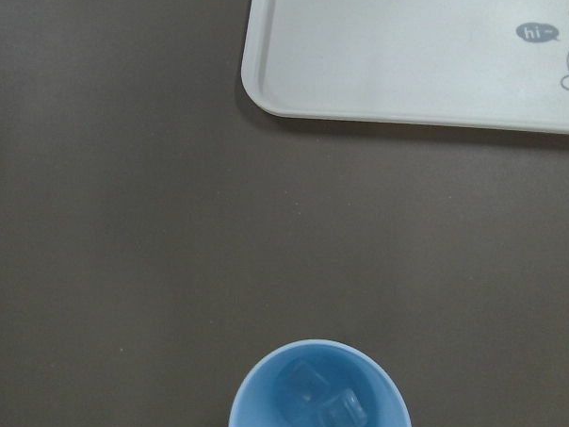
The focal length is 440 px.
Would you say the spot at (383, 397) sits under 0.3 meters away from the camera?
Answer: yes
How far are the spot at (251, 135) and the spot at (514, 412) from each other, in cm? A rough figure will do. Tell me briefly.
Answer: The 3D distance between the spot at (251, 135) and the spot at (514, 412) comes to 24 centimeters.
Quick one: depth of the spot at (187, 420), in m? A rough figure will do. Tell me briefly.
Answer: The camera is separated from the spot at (187, 420) by 0.26 meters.
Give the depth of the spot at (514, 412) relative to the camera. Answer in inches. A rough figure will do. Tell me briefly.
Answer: From where the picture was taken, the spot at (514, 412) is about 10 inches away.
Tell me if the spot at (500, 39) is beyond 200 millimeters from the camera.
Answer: yes
